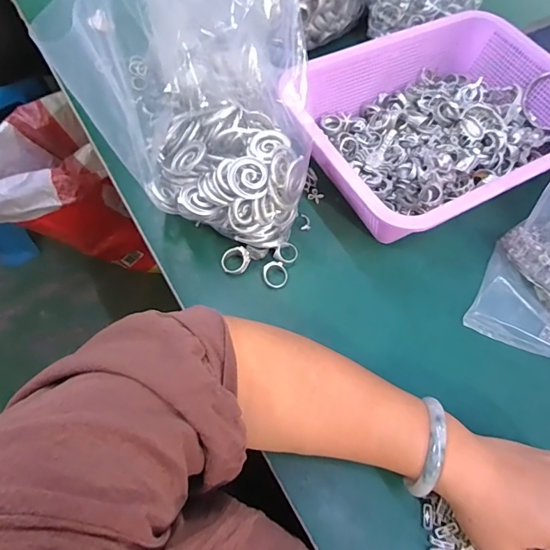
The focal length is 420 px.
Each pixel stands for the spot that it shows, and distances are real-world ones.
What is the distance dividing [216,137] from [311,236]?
0.441 ft

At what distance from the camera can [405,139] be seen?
0.461 meters

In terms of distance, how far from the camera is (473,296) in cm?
40.1

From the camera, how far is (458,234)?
1.419ft

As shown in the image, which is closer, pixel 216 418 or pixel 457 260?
pixel 216 418

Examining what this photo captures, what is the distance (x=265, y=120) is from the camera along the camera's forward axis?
0.408m

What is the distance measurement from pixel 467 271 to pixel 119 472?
358 millimetres

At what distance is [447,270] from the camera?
0.416 m

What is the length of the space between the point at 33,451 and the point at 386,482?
262 millimetres

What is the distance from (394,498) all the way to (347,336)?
134 millimetres

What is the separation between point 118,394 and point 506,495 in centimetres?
25.0

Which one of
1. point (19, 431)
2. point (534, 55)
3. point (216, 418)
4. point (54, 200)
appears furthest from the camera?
point (54, 200)

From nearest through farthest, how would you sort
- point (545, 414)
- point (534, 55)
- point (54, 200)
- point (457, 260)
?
1. point (545, 414)
2. point (457, 260)
3. point (534, 55)
4. point (54, 200)

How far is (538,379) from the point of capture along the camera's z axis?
0.370 metres

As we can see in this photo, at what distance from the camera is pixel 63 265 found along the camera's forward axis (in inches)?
46.47

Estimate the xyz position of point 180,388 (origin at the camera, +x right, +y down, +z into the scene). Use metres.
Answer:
(-0.054, 0.065, 0.239)

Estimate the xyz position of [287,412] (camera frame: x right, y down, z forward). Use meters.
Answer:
(0.009, 0.094, 0.286)

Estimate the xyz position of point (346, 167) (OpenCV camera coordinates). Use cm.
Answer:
(6.4, -9.7, 37.6)

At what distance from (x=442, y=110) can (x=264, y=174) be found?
0.241 metres

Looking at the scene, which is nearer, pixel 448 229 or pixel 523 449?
pixel 523 449

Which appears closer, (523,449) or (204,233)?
(523,449)

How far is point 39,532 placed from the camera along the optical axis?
0.480 ft

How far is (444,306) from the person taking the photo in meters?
0.399
